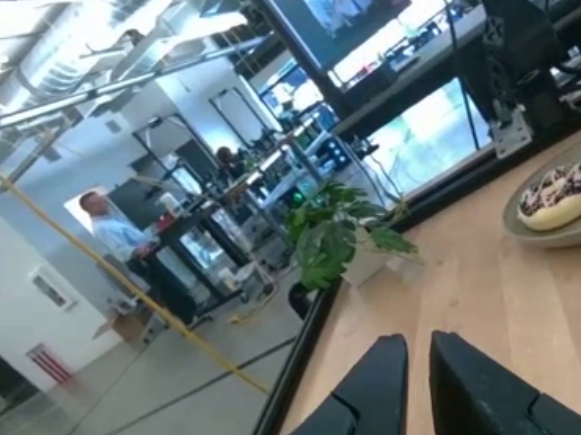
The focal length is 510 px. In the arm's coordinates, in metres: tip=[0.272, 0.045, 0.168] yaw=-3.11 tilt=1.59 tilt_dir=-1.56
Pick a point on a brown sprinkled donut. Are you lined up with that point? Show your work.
Brown sprinkled donut: pixel (559, 193)
Spot straight below the gripper: below the picture
Offset right in the picture ≈ 0.113 m
Offset up in the picture ≈ 0.358 m
Picture right, in the arm's axes = (cos(yaw), sin(yaw)) = (cos(-3.11), sin(-3.11)) = (-1.000, -0.032)
Picture up, in the arm's axes = (-sin(yaw), cos(yaw)) = (0.032, -1.000)
Move = offset right × picture right + offset up × picture up = 0.113 × (-1.000, -0.032) + 0.358 × (0.032, -1.000) = (-0.102, -0.362) m
Goal = tip + move = (0.272, 0.045) + (-0.102, -0.362) = (0.170, -0.317) m
Length of the move = √((-0.102)² + (-0.362)²) = 0.376 m
Lined up (within 0.02 m)? 0.376 ≥ 0.02, so no
